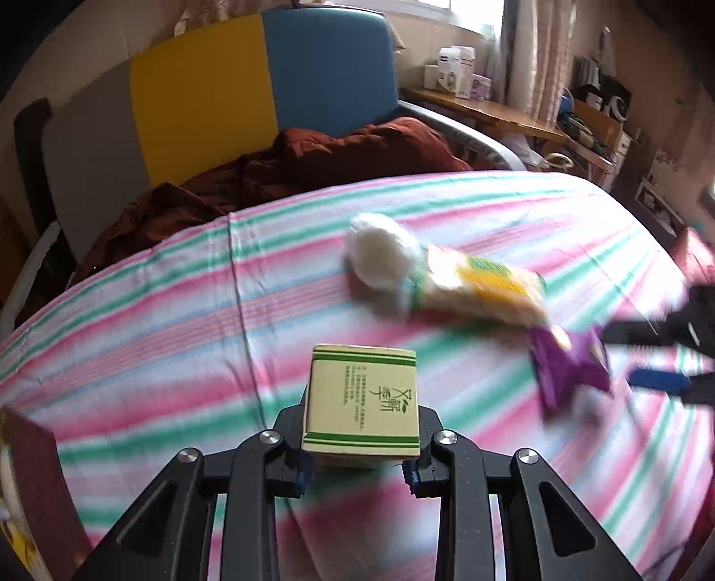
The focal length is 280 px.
Q1. How far is the surface at (317, 325) from me, looking through this camera? No need to be exact.
A1. 7 inches

Q2. i need the depth for the surface at (459, 410)
No need to be exact.
A2. 5 inches

Q3. Give the depth of the surface at (425, 535) relative to the camera. No need to be exact.
A3. 4 inches

Q4. Is the surface at (421, 169) less than 20 inches out from the lens? Write 1 for yes and 0 for no.
A4. 1

